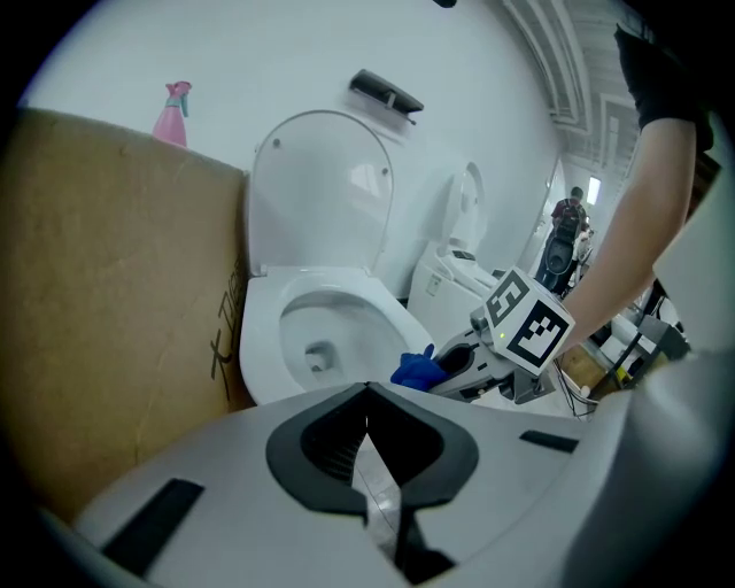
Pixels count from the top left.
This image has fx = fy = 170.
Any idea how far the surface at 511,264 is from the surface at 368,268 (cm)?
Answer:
roughly 262.6 centimetres
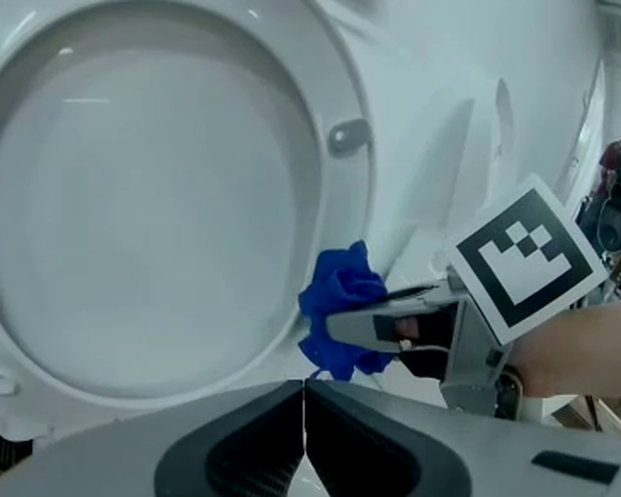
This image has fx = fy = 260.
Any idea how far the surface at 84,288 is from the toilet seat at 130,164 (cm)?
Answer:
roughly 9.3 centimetres
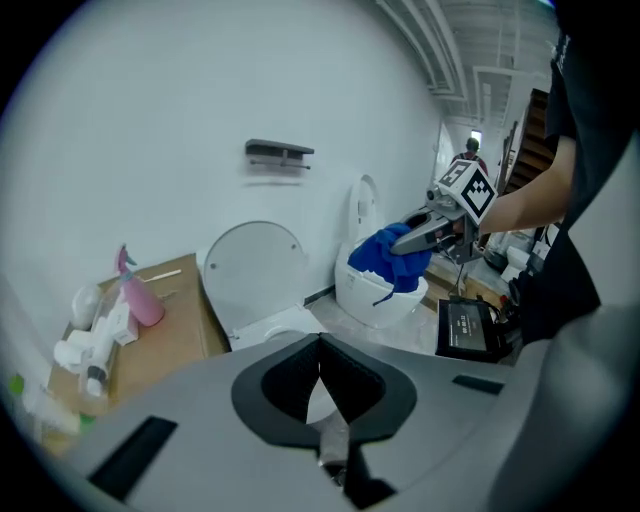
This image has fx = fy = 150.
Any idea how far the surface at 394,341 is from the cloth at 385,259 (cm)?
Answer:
roughly 107.7 centimetres
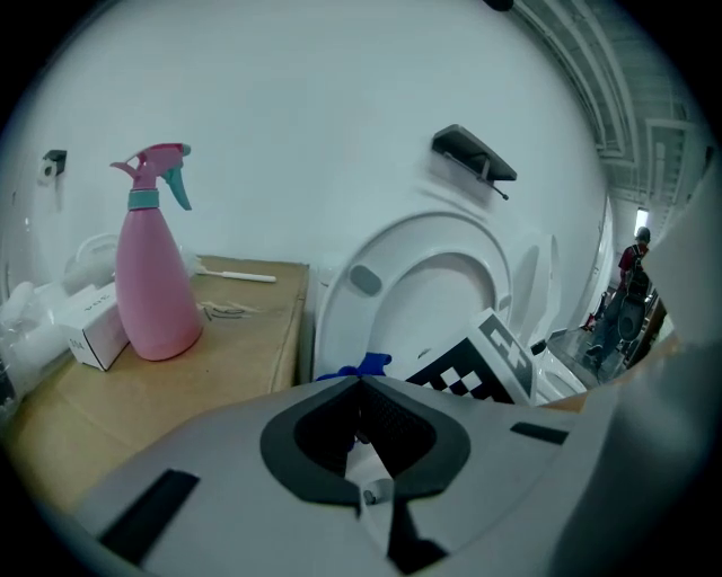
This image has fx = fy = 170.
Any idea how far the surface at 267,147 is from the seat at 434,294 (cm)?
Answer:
roughly 48.9 centimetres
